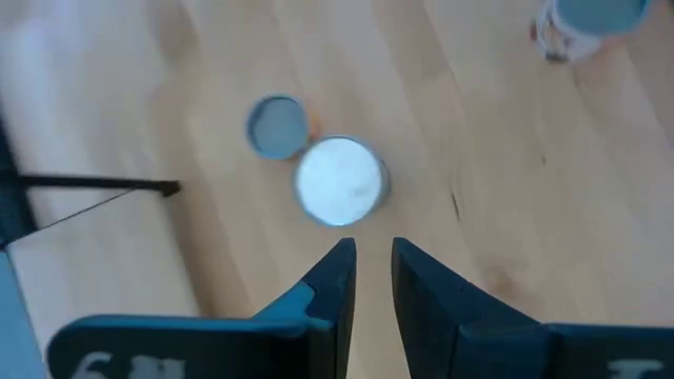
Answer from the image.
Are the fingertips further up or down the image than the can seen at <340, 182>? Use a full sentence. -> The fingertips are further down in the image.
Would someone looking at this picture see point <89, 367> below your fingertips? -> Yes.
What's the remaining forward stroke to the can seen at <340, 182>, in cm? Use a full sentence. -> The fingertips would come level with the can seen at <340, 182> after a forward move of 14.2cm.
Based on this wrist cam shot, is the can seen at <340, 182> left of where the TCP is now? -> Yes
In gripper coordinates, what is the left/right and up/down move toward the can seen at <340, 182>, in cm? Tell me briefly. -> The gripper should go 1.0cm left and 2.3cm down.
